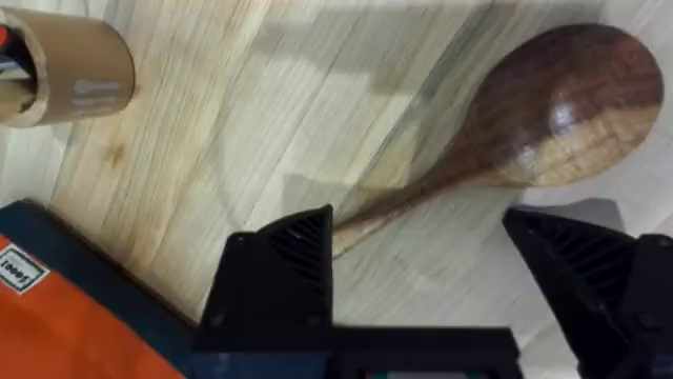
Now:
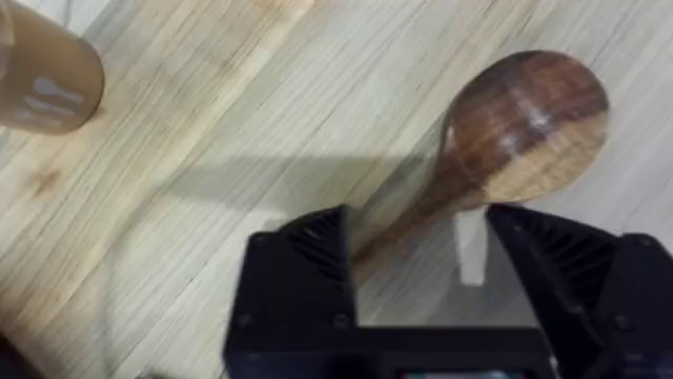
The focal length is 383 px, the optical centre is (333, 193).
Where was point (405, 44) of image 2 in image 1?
out of view
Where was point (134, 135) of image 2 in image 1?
[169, 105]
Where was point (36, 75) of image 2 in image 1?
[74, 79]
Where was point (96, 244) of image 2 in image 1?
[167, 200]
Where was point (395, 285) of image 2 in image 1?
[416, 217]
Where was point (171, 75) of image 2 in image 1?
[185, 43]
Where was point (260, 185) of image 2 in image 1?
[282, 138]
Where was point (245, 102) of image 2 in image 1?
[254, 60]
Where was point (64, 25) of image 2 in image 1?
[86, 13]
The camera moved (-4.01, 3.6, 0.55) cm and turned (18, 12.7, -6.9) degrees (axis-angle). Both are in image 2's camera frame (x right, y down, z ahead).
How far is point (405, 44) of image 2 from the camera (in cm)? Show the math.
In image 1: out of view, so can't triangulate
Depth ≈ 21.0 cm
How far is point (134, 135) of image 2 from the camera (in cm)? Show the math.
In image 1: (169, 105)
Lens distortion: small
Without the rotation = (169, 105) rotated by (-18, -12.7, 6.9) degrees = (70, 197)
Parallax in x = 70 − 134 = -64 px
Pixels from centre = 70 − 333 = -263 px
Depth = (focal length × move right − pixels from centre × move ahead) / parallax = (383 × (-4.01) − (-263) × 0.55) / (-64) = (-1535.83 − (-144.65)) / (-64) = -1391.18 / (-64) = 21.7 cm
